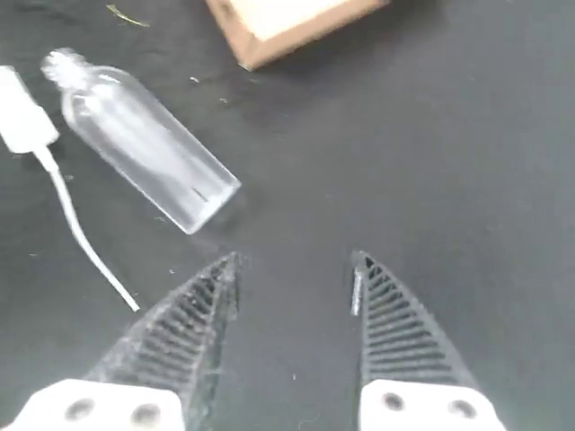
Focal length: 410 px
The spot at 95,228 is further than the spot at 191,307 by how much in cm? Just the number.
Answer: 13.3
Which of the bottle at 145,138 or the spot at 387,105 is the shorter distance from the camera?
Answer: bottle at 145,138
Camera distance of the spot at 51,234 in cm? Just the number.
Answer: 23.4
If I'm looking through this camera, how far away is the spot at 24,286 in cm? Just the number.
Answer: 23.3
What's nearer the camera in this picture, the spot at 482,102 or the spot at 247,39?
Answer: spot at 247,39
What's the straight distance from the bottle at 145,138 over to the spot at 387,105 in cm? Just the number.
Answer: 15.5
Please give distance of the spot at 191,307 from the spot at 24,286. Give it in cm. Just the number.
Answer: 17.9
